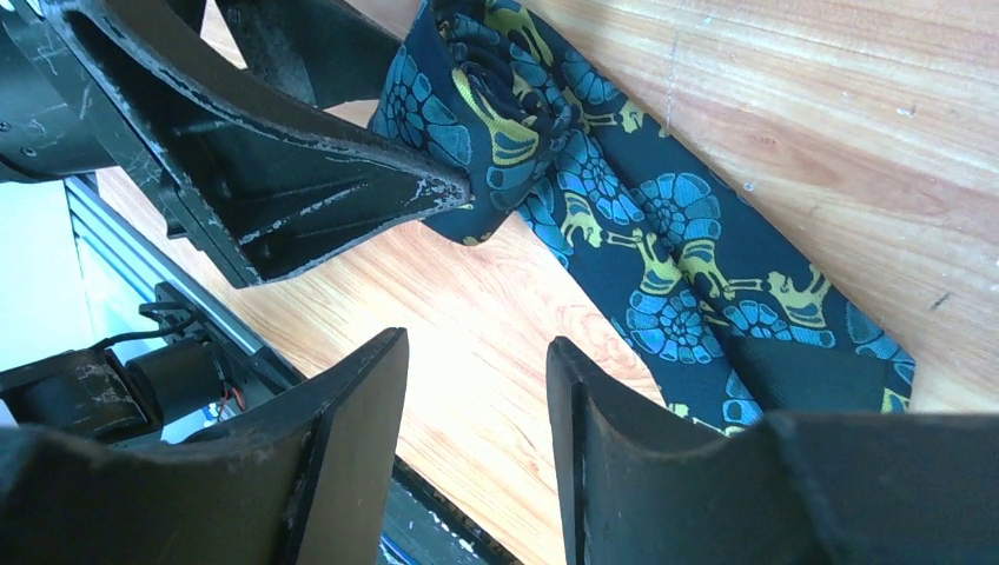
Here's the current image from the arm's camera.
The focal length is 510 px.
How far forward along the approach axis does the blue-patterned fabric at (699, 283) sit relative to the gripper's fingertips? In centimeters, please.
3.7 centimeters.
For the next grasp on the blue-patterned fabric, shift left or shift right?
Right.
